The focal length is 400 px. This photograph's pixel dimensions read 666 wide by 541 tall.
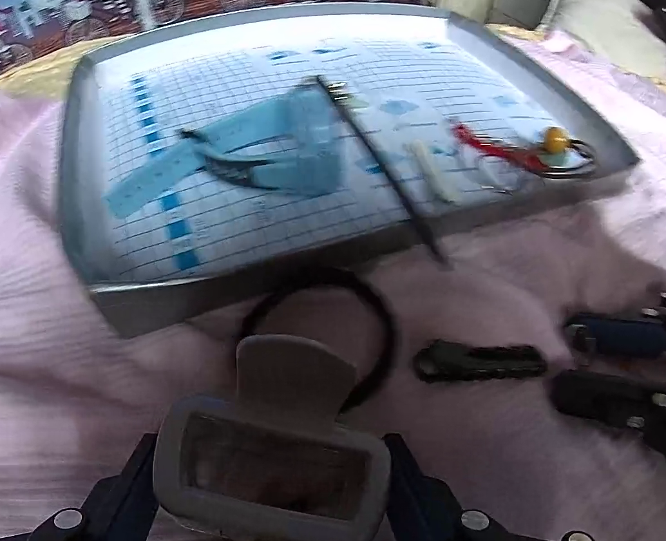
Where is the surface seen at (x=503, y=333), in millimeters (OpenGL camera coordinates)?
(69, -22, -147)

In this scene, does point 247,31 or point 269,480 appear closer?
point 269,480

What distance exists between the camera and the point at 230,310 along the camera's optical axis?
5.55 inches

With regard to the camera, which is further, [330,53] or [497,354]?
[330,53]

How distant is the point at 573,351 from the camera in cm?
14.7

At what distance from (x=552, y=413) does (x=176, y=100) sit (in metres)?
0.264

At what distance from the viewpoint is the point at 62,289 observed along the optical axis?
0.433 feet

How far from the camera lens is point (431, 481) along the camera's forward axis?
0.086 m

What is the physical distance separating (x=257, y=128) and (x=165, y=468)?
16.5 centimetres

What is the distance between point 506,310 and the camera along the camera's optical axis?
0.499 ft

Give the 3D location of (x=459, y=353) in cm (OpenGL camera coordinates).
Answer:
(4.7, -2.9, -13.8)

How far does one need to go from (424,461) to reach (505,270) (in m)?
0.096

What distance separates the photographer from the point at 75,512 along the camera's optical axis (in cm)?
5.9

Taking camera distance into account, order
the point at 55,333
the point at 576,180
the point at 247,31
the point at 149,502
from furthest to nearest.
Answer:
the point at 247,31
the point at 576,180
the point at 55,333
the point at 149,502

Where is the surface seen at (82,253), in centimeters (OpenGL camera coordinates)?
(-9.4, 1.0, -12.9)

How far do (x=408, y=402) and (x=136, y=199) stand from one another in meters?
0.149

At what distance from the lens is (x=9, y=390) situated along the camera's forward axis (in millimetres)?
94

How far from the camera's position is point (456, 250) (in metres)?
0.170

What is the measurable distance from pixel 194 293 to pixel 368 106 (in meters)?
0.176

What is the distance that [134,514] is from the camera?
68 mm

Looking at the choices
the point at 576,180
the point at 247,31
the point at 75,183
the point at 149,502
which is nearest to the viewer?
the point at 149,502

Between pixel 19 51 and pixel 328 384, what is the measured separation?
3.332 ft

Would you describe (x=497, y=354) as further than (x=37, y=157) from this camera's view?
No
